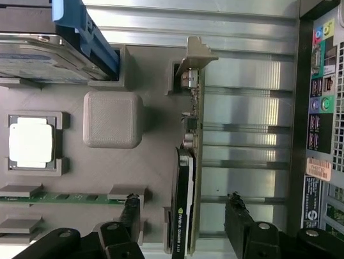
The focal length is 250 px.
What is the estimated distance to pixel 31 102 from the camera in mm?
260

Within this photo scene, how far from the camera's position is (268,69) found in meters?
0.272

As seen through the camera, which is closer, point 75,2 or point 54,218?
point 75,2

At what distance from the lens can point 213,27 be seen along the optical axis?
0.269 metres

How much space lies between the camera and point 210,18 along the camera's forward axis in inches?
10.56

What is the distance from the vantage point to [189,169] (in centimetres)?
18.8

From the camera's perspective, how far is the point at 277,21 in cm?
27.0

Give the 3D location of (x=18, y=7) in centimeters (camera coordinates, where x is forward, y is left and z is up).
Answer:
(11.4, 7.0, 5.6)

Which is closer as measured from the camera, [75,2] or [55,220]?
[75,2]

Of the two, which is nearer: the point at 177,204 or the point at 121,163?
the point at 177,204

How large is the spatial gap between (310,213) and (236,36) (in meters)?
0.203

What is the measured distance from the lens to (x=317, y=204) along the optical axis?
0.860 feet

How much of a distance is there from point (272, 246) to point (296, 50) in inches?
9.08

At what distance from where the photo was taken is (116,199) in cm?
24.6

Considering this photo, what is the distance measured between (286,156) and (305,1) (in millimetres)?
158

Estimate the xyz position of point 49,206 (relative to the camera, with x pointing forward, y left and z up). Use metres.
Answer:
(0.265, 0.130, -0.081)

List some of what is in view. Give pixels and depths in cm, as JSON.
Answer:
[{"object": "grey holder", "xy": [111, 86], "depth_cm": 22.6}, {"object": "gpu", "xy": [189, 163], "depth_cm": 18.9}, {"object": "square chip", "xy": [31, 143], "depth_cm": 24.7}, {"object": "silver hard drive", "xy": [26, 54], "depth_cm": 14.4}, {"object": "green memory stick", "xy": [65, 196], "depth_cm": 25.5}]

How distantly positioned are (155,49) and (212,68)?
64 millimetres
